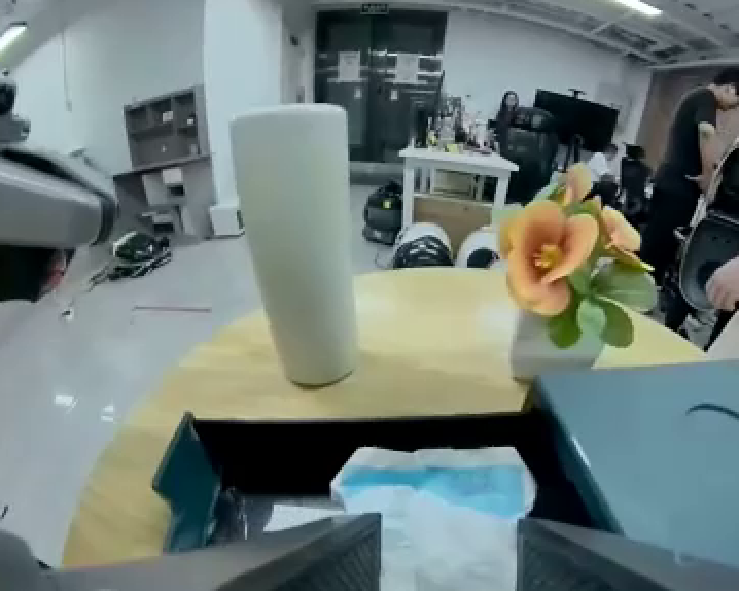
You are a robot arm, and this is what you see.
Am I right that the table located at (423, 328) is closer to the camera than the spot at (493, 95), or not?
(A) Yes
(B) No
(A) Yes
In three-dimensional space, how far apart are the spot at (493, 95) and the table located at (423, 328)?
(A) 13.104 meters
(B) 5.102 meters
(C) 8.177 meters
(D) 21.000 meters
(B) 5.102 meters
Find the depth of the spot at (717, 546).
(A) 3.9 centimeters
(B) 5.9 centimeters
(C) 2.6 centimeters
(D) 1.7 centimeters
(A) 3.9 centimeters
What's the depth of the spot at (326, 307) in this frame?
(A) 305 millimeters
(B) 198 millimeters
(B) 198 millimeters
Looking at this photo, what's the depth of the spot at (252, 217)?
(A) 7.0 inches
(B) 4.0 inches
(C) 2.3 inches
(A) 7.0 inches
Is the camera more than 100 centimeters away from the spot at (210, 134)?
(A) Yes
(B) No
(A) Yes
